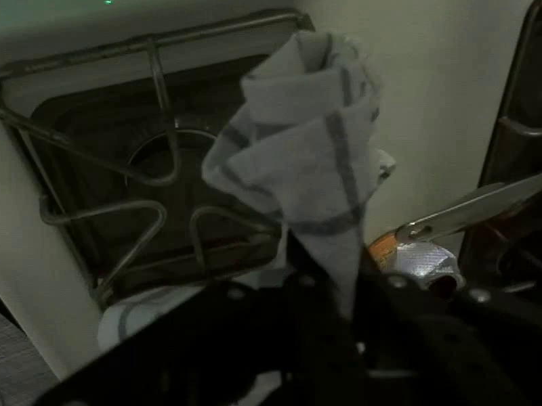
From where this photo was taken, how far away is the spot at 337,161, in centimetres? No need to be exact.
The depth is 13 cm.
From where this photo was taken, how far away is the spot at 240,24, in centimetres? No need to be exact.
The depth is 32 cm.
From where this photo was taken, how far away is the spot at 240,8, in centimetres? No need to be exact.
The depth is 32 cm.
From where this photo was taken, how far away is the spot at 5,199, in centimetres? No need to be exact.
The depth is 36 cm.
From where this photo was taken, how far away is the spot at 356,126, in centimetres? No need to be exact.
The depth is 13 cm.
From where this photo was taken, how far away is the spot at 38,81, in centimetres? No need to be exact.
The depth is 32 cm.
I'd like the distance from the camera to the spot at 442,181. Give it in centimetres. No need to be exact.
48 cm from the camera.
